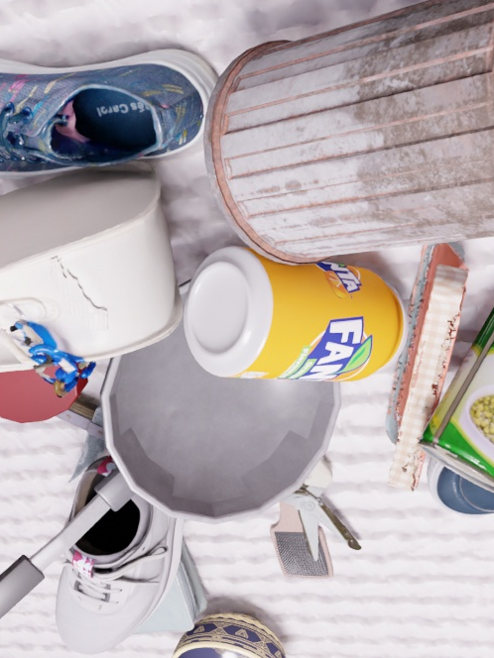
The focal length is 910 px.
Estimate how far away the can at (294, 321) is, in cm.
58.6
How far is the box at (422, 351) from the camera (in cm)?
63.1
